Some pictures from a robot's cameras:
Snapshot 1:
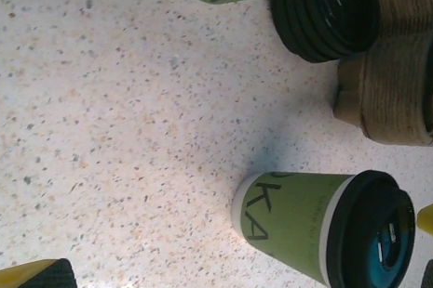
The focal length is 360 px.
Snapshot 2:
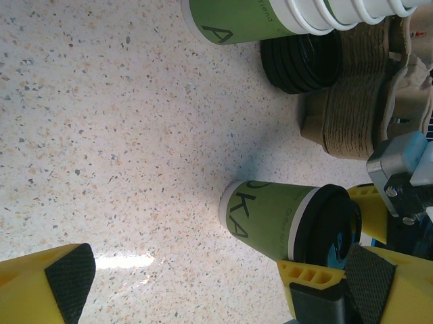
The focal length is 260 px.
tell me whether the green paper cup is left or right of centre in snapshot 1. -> right
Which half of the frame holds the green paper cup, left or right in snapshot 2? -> right
